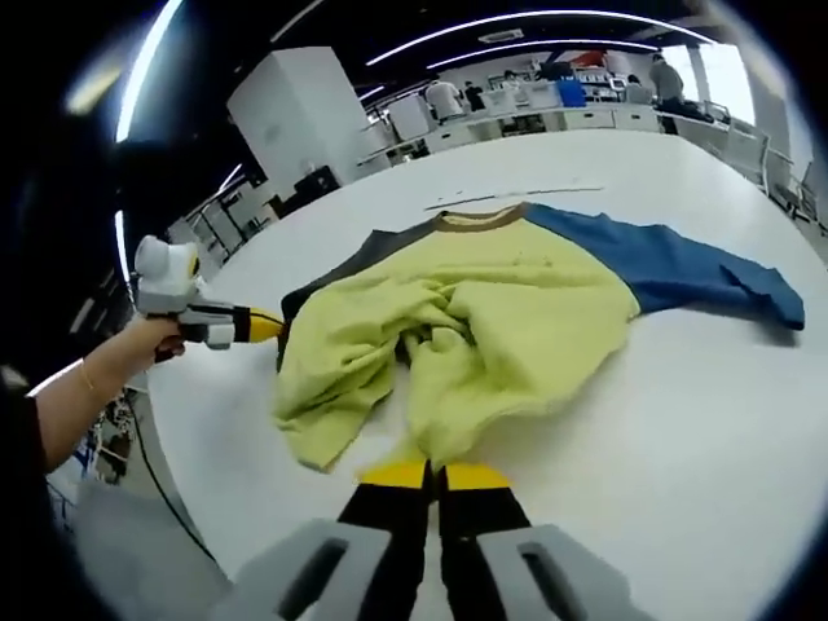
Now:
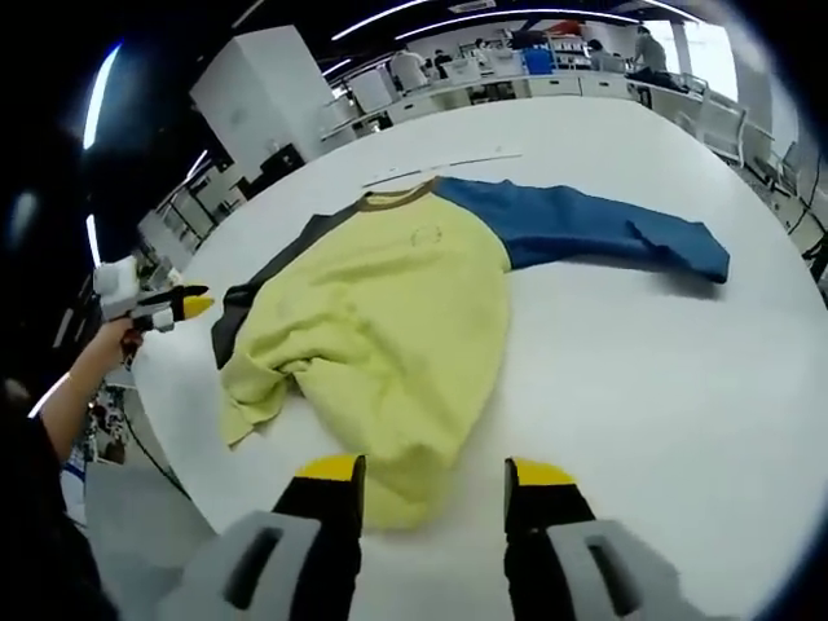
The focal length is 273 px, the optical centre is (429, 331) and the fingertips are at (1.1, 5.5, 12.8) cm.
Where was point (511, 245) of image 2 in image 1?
[635, 287]
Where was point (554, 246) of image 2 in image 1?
[675, 291]
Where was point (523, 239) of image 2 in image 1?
[645, 282]
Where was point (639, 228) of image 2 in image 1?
[735, 274]
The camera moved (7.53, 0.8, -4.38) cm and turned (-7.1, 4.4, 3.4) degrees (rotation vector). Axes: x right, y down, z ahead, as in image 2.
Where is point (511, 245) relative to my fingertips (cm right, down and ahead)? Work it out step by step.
Match in image 1: (635, 287)
Lens distortion: too large to triangulate
Depth by eye ~ 21.1 cm
Right of the camera ~ 6.8 cm
Down from the camera ~ -7.2 cm
From the fingertips = (right, down, depth) - fingertips = (6.8, -7.2, 21.1) - (1.1, 5.5, 12.8) = (5.7, -12.7, 8.3) cm
Would closing now pinch that exact spot? no
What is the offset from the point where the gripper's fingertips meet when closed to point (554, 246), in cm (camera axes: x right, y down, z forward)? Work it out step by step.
Match in image 1: (675, 291)
Lens distortion: too large to triangulate
Depth by eye ~ 19.8 cm
Right of the camera ~ 10.2 cm
Down from the camera ~ -7.0 cm
From the fingertips = (right, down, depth) - fingertips = (10.2, -7.0, 19.8) - (1.1, 5.5, 12.8) = (9.1, -12.5, 7.0) cm
Would closing now pinch that exact spot? no
